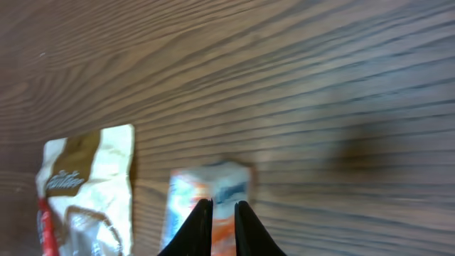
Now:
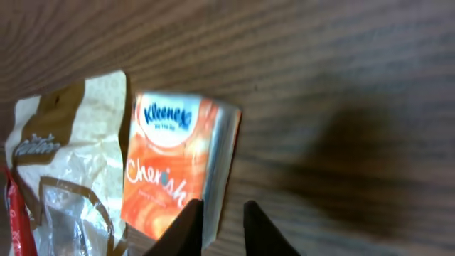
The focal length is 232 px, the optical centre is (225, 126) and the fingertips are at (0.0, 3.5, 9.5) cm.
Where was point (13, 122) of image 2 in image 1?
[42, 159]
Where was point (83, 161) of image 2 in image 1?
[101, 194]
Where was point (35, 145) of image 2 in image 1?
[63, 180]
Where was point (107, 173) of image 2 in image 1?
[119, 202]
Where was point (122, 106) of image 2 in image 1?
[131, 151]
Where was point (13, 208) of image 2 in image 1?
[47, 230]
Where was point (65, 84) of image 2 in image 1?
[85, 130]
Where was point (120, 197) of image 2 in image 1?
[129, 220]
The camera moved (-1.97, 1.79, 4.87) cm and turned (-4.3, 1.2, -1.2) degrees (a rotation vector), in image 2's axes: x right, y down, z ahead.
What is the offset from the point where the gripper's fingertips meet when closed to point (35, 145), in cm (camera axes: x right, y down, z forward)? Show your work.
Match in image 1: (63, 180)
Lens distortion: small
Without the rotation = (63, 180) rotated by (4.3, -1.2, 1.2) degrees = (57, 159)
Parallax in x = 57 - 35 = 22 px
Pixels from centre = 57 - 225 = -168 px
Depth = (focal length * move right - pixels from centre * move ahead) / parallax = (232 * (-1.97) - (-168) * 4.87) / 22 = (-457.04 - (-818.16)) / 22 = 361.12 / 22 = 16.4 cm
Right of the camera ≈ -13.6 cm
Down from the camera ≈ 1.3 cm
Offset = (right, down, depth) - fingertips = (-13.6, 1.3, 16.4) - (0.0, 3.5, 9.5) = (-13.6, -2.2, 6.9) cm
Between the fingers? no
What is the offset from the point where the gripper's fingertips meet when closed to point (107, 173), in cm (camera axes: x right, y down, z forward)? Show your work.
Match in image 1: (119, 202)
Lens distortion: small
Without the rotation = (119, 202) rotated by (4.3, -1.2, 1.2) degrees = (114, 182)
Parallax in y = 182 - 173 = 9 px, too small to triangulate
Depth by eye ≈ 15.0 cm
Right of the camera = (x - centre x) * depth / focal length = (107 - 225) * 15.0 / 232 = -7.6 cm
Down from the camera = (y - centre y) * depth / focal length = (173 - 126) * 15.0 / 232 = 3.0 cm
Offset = (right, down, depth) - fingertips = (-7.6, 3.0, 15.0) - (0.0, 3.5, 9.5) = (-7.6, -0.5, 5.5) cm
Between the fingers? no
